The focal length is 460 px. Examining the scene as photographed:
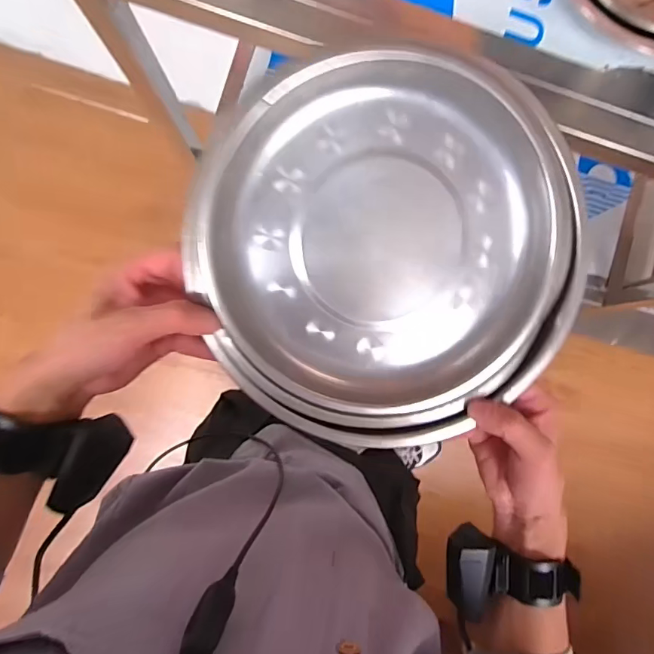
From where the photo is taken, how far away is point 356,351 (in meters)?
0.342

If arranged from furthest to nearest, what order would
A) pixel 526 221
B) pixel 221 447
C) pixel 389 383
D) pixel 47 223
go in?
pixel 47 223, pixel 221 447, pixel 389 383, pixel 526 221

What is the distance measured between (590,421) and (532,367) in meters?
1.344

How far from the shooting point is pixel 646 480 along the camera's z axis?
1.374 m

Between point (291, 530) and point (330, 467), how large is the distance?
0.520 ft

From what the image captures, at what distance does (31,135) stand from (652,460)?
202.2 cm

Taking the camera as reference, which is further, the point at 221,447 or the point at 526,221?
the point at 221,447

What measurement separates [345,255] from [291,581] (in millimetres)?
210

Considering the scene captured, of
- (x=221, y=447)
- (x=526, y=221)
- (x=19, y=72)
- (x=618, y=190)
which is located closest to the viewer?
(x=526, y=221)

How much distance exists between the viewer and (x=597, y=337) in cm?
145.1

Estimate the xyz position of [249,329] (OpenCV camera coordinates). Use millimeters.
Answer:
(-53, 2, 320)

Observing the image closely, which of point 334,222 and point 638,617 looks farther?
point 638,617

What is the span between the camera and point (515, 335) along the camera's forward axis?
0.317m

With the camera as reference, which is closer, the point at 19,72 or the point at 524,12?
the point at 524,12

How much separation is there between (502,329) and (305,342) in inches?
5.60

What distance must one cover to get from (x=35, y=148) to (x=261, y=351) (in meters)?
1.317

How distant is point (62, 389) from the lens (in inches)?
12.17

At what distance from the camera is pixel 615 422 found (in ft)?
4.627

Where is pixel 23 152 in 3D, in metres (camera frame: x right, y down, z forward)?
(-0.801, -0.463, 1.275)

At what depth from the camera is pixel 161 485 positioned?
1.289 feet

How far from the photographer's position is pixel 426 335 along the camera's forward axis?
34.0 cm

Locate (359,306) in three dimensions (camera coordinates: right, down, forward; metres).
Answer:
(0.024, -0.015, 0.340)

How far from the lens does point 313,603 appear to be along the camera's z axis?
26.0cm
